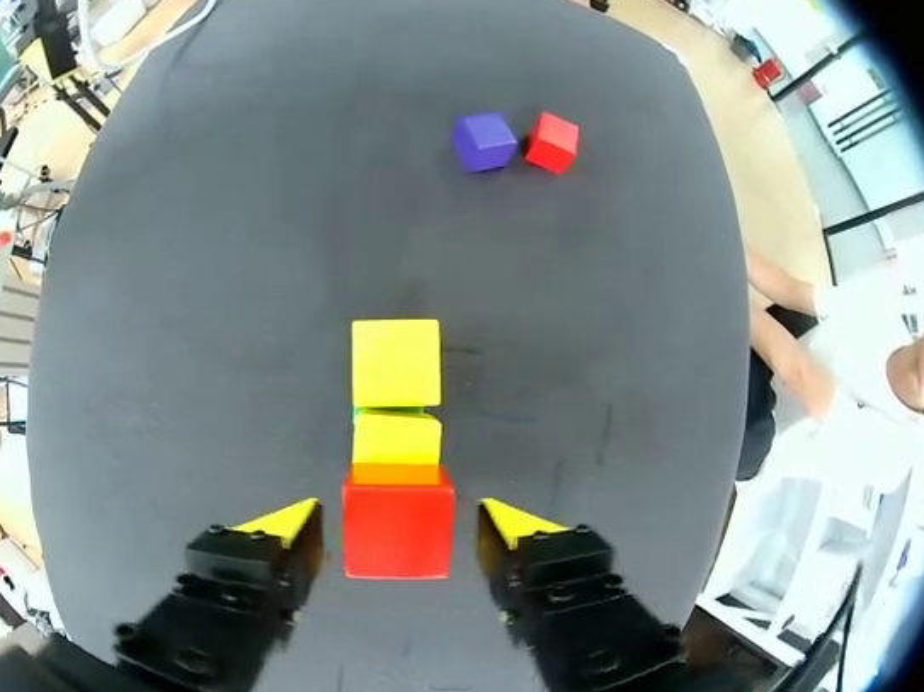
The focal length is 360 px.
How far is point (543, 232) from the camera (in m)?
0.214
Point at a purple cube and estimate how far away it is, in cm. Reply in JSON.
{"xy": [487, 145], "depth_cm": 18.8}
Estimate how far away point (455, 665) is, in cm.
20.6
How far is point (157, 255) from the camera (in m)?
0.203
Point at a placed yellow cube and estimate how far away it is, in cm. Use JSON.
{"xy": [388, 437], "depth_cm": 12.0}
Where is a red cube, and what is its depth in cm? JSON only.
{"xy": [555, 140], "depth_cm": 19.1}
